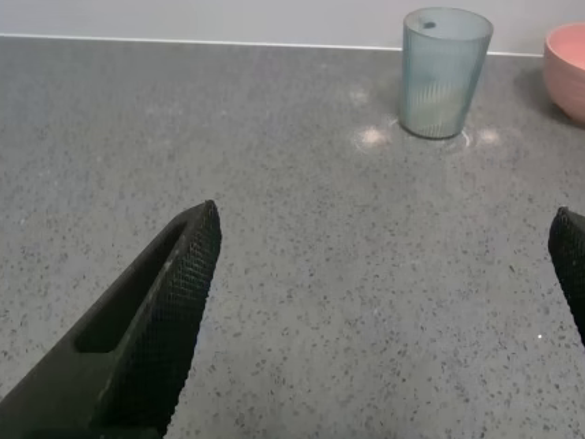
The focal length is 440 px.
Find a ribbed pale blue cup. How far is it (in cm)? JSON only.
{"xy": [438, 89], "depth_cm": 41.7}
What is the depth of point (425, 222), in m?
0.38
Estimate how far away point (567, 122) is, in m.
0.50
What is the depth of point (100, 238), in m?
0.36
